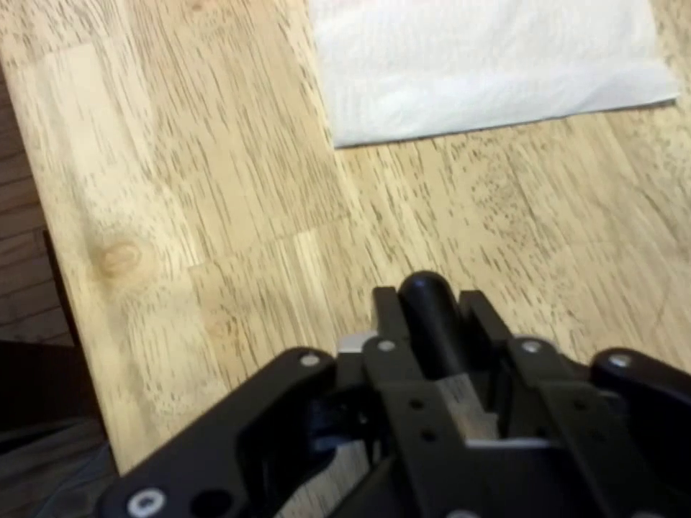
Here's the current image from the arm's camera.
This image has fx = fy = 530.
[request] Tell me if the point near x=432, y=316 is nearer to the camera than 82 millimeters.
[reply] Nope
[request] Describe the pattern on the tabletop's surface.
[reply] It has a wood grain with many short dark streaks, plus a round knot toward the left.
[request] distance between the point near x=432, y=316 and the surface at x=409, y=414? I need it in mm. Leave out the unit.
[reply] 62
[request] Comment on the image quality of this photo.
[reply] The photo is bright enough to see clearly but looks slightly soft and low in detail.
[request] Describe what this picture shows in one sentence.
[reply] A black robotic gripper holds a dark object with a rounded end over a light wooden table, with a folded white napkin or paper towel lying near the top.
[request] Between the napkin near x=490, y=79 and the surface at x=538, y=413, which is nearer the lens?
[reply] surface at x=538, y=413
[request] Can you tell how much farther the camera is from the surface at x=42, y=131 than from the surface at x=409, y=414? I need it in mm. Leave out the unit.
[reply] 100
